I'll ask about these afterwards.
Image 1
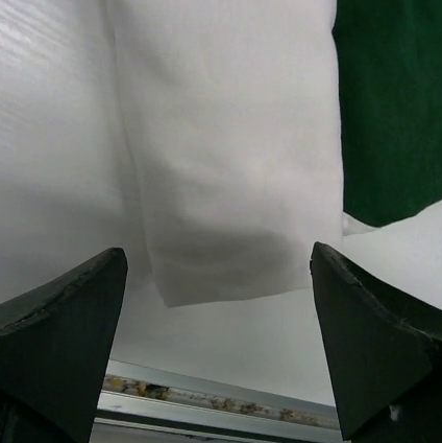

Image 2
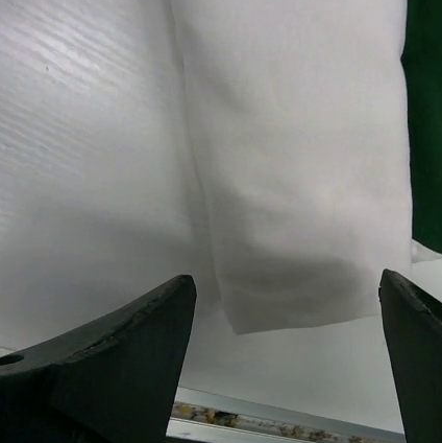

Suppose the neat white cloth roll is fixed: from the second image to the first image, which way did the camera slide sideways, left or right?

right

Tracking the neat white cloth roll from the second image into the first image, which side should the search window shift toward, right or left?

left

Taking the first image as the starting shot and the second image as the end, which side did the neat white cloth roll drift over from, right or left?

left

